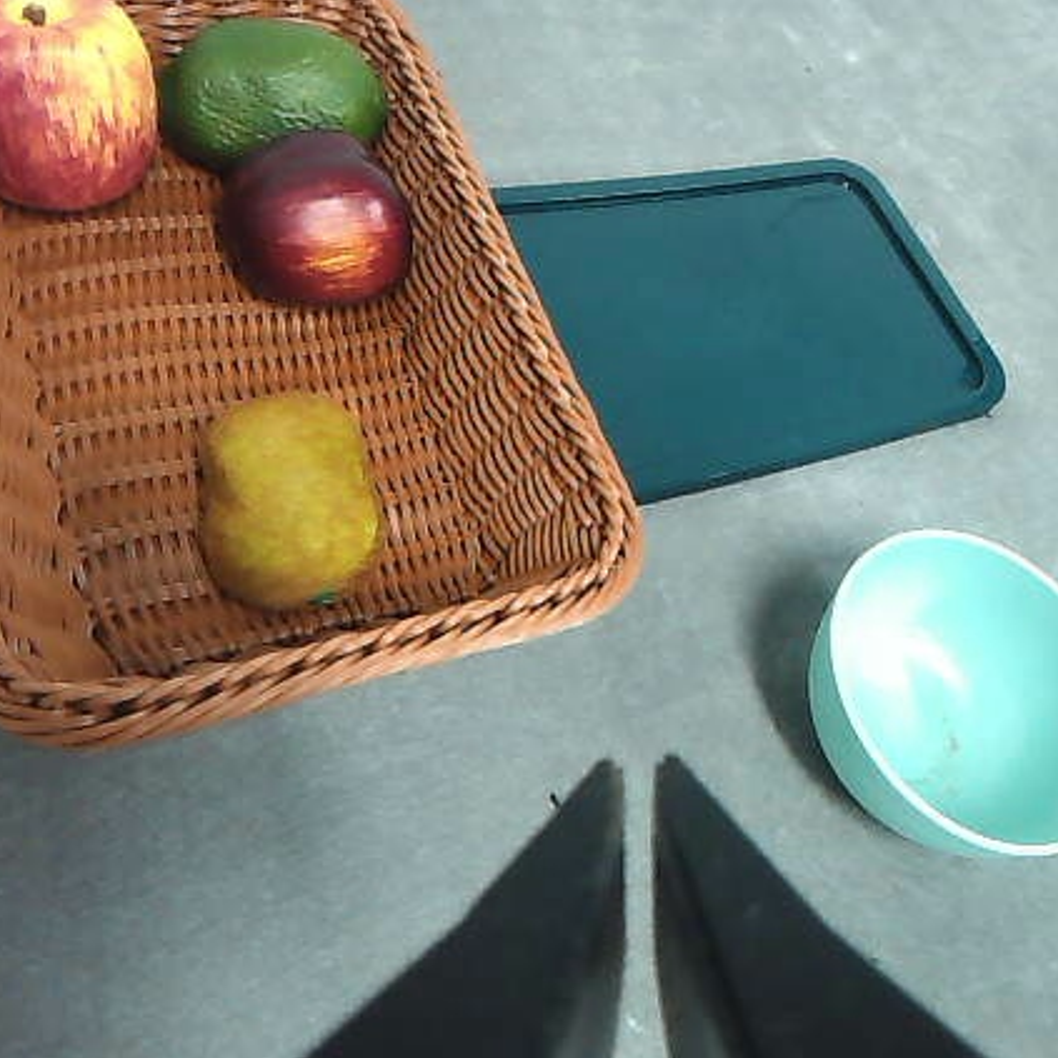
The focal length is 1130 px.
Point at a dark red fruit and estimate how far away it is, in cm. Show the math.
Location: (323, 213)
Edges: (221, 217), (408, 217)
Size in the image = 408 − 221 = 187 px
True size ≈ 6.8 cm
Depth = focal length × true size / size in the image = 1130 × 6.8 / 187 = 41.1 cm
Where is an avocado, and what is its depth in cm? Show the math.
Location: (268, 86)
Edges: (256, 19), (280, 137)
Size in the image = √((280 − 256)² + (137 − 19)²) = 120 px
True size ≈ 4.6 cm
Depth = focal length × true size / size in the image = 1130 × 4.6 / 120 = 43.3 cm
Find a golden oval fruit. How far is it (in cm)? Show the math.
Location: (291, 498)
Edges: (263, 399), (308, 605)
Size in the image = √((308 − 263)² + (605 − 399)²) = 211 px
True size ≈ 6.4 cm
Depth = focal length × true size / size in the image = 1130 × 6.4 / 211 = 34.3 cm
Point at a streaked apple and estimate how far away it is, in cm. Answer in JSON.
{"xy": [38, 86], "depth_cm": 36.3}
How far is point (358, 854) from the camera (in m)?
0.349
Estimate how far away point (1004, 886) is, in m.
0.426
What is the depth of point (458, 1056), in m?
0.071
